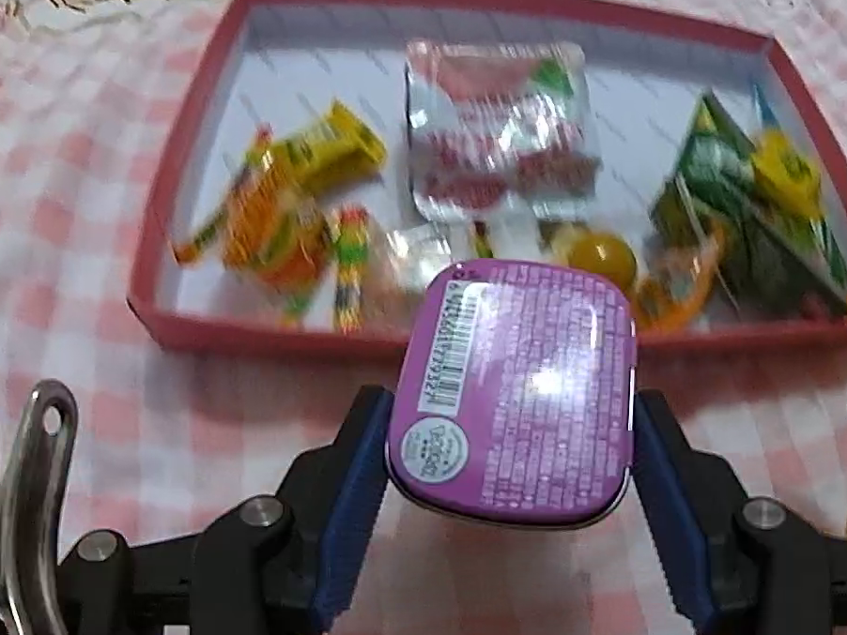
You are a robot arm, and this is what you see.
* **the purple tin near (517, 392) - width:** 1.8 in.
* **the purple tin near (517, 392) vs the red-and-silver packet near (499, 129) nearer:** The purple tin.
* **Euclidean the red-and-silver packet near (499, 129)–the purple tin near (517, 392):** 4.6 in.
